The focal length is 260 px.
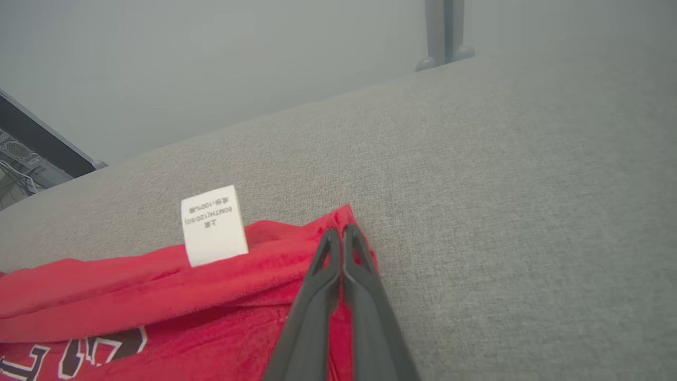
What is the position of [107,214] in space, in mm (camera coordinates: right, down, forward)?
(-247, 2, 273)

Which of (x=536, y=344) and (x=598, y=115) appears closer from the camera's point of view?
(x=536, y=344)

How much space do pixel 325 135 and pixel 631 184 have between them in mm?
205

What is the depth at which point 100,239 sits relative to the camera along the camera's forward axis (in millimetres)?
240

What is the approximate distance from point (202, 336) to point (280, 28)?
0.52 metres

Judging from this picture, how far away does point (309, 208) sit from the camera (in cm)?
18.0

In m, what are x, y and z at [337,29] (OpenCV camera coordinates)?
(-0.002, -0.326, 0.461)

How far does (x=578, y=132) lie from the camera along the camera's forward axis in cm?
15.4

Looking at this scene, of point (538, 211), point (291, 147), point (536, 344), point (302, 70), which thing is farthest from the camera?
point (302, 70)

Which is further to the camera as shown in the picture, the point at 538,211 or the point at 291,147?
the point at 291,147

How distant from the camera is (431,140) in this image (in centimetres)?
19.0

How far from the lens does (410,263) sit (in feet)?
0.44

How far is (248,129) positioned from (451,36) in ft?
1.32

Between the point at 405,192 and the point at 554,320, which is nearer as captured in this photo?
the point at 554,320

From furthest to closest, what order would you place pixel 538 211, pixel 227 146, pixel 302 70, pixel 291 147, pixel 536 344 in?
pixel 302 70 > pixel 227 146 > pixel 291 147 > pixel 538 211 > pixel 536 344

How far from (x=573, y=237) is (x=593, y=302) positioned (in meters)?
0.03

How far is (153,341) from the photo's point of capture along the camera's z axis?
14.8 cm

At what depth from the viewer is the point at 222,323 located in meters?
0.14

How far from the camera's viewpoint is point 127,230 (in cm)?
23.5

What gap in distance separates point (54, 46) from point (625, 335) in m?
0.90

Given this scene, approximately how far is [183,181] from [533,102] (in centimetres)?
31.4

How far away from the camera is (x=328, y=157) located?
0.21m

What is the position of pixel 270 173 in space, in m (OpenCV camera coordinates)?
(-0.059, -0.033, 0.223)
